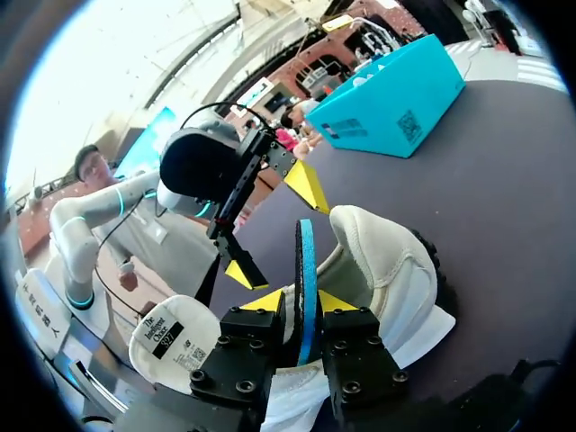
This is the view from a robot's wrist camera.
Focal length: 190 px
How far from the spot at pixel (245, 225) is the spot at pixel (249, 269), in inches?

27.1 inches.

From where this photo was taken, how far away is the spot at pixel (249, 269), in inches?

6.7 inches.

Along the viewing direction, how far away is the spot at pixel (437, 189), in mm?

187 millimetres.

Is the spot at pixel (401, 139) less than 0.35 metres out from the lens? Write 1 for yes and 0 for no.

1

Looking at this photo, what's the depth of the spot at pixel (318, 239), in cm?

32.5 centimetres.

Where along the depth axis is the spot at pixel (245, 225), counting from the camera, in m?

0.829 metres.

